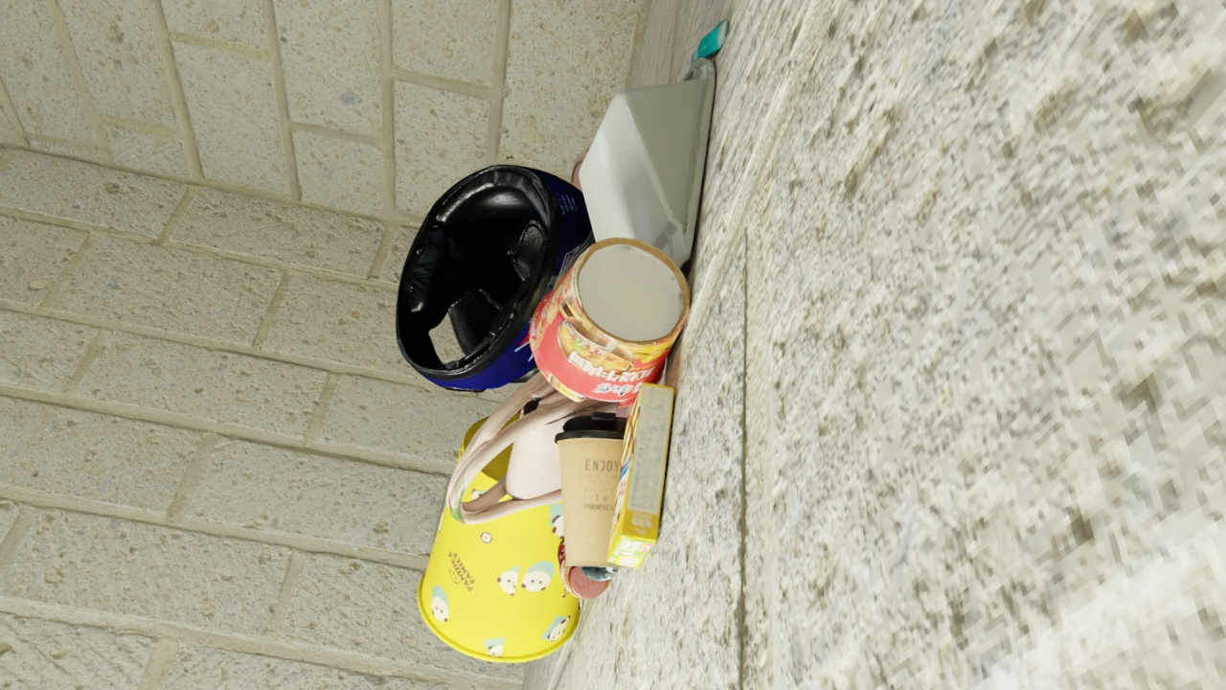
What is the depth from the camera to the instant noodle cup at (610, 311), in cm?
80.2
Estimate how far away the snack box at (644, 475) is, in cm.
76.1
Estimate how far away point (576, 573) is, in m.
0.97
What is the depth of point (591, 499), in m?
0.81
